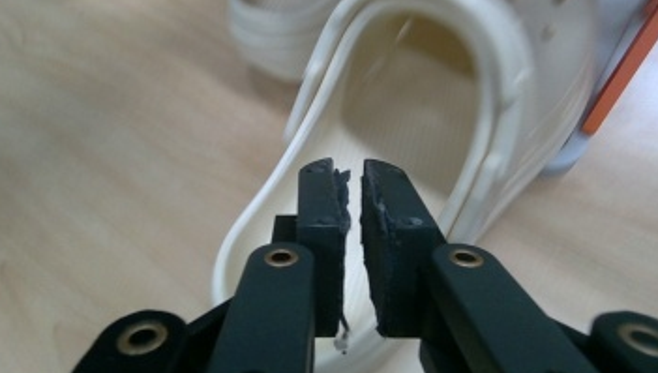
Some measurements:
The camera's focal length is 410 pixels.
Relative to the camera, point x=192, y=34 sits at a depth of 12 in.
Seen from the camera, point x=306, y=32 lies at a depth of 9 in.
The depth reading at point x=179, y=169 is 10 in.
